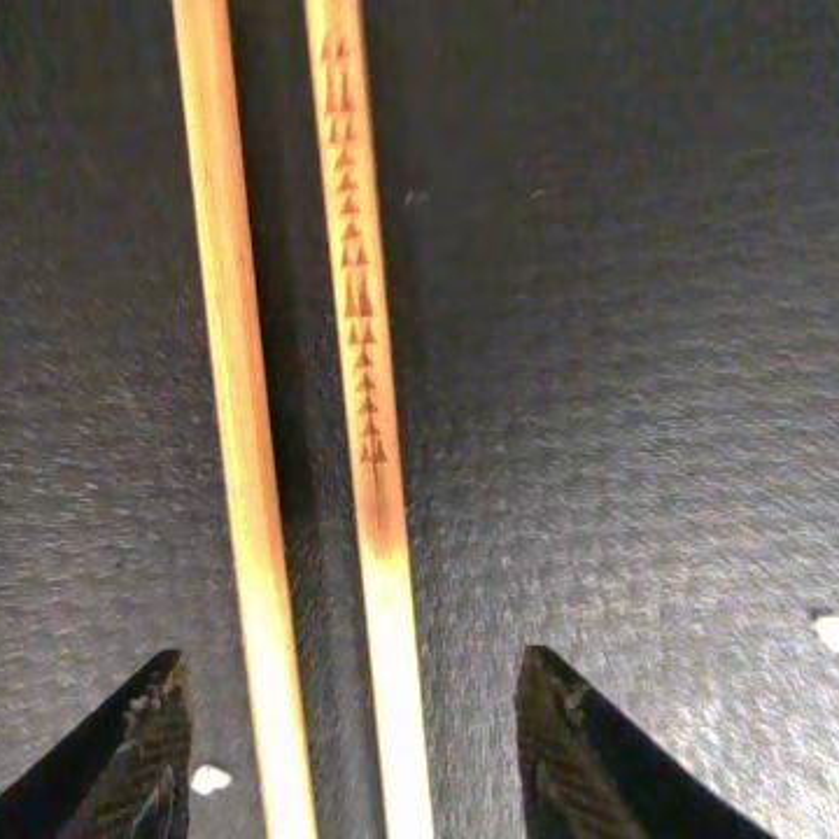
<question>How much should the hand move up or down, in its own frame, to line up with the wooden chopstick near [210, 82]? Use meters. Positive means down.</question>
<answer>-0.068</answer>
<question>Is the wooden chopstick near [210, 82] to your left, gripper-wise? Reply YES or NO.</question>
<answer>YES</answer>
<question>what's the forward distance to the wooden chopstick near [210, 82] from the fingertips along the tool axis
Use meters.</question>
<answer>0.056</answer>
